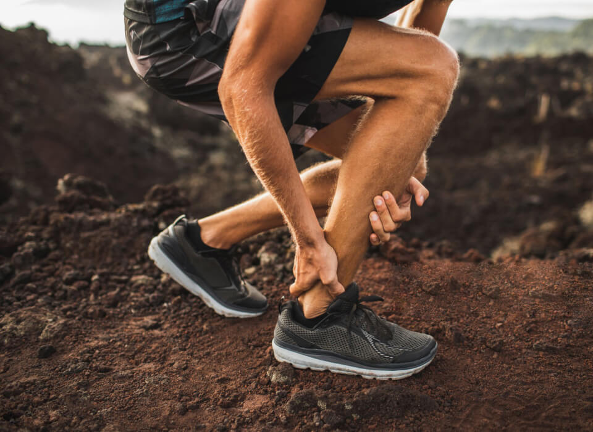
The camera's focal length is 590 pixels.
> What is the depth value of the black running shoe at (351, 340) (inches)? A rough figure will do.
42 in
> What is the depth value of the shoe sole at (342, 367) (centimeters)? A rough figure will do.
106 cm
